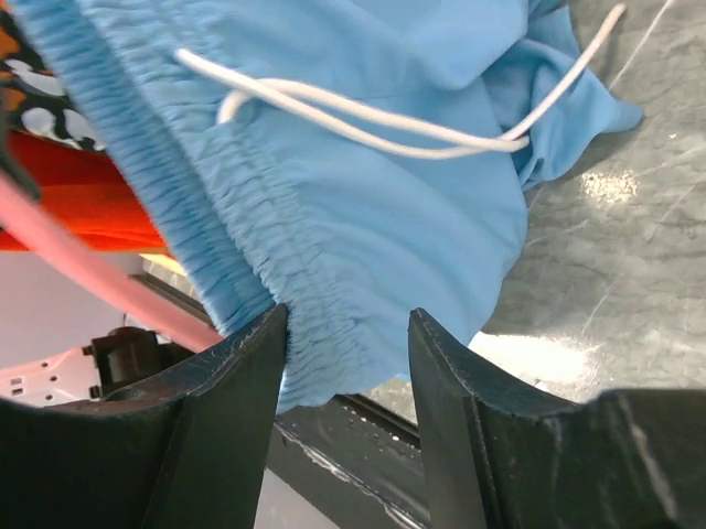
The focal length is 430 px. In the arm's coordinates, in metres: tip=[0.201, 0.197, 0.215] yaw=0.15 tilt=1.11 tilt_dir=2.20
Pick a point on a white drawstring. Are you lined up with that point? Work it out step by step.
White drawstring: at (273, 90)
Going straight down, the gripper lands at: (556, 298)
Error right in the picture ≈ -0.016 m
Error up in the picture ≈ 0.077 m
Picture right, in the arm's axes = (cos(yaw), sin(yaw)) = (cos(0.15), sin(0.15)) = (0.989, 0.149)
Picture up, in the arm's axes = (-sin(yaw), cos(yaw)) = (-0.149, 0.989)
Move = error right × picture right + error up × picture up = -0.016 × (0.989, 0.149) + 0.077 × (-0.149, 0.989) = (-0.027, 0.074) m
New position = tip + move = (0.201, 0.197) + (-0.027, 0.074) = (0.174, 0.271) m
Distance to move = √((-0.027)² + 0.074²) = 0.079 m
Lined up (within 0.02 m)? 0.079 ≥ 0.02, so no
